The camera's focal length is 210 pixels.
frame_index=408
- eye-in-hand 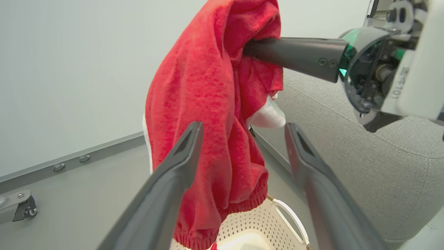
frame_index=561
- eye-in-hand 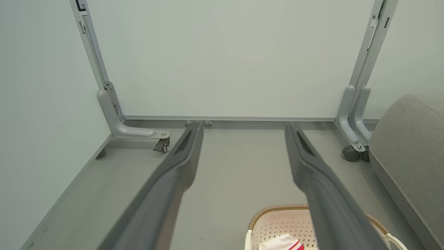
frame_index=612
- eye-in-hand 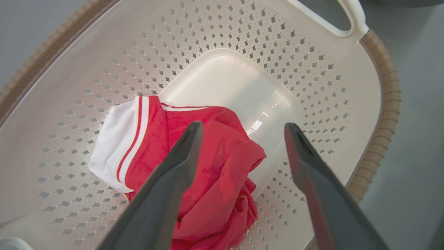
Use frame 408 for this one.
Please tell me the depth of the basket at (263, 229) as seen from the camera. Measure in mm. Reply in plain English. Approximately 542 mm.
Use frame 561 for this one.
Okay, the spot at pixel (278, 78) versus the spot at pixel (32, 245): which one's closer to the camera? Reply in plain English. It looks like the spot at pixel (32, 245) is nearer.
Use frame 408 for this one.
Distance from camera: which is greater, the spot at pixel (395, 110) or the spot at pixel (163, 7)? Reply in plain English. the spot at pixel (163, 7)
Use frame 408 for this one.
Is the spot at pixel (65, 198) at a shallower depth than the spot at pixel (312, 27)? yes
